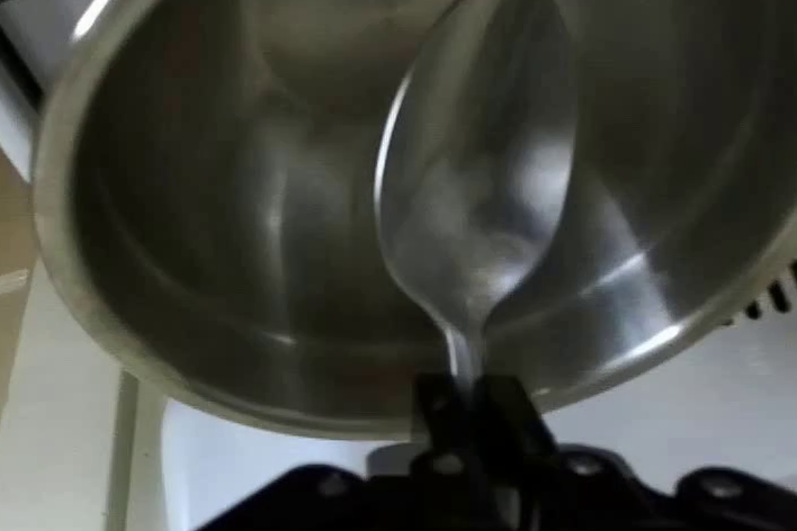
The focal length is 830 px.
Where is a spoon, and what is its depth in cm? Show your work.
Pixel: (474, 151)
Edge pixels: (377, 155), (563, 202)
Span in pixels = sqrt((563 - 377)**2 + (202 - 155)**2) = 192 px
Real span ~ 4.0 cm
Depth = focal length * real span / span in pixels = 830 * 4.0 / 192 = 17.3 cm
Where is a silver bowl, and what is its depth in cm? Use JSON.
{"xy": [730, 117], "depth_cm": 18.9}
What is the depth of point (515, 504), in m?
0.138
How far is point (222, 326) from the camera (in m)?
0.216
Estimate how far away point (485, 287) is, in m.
0.179
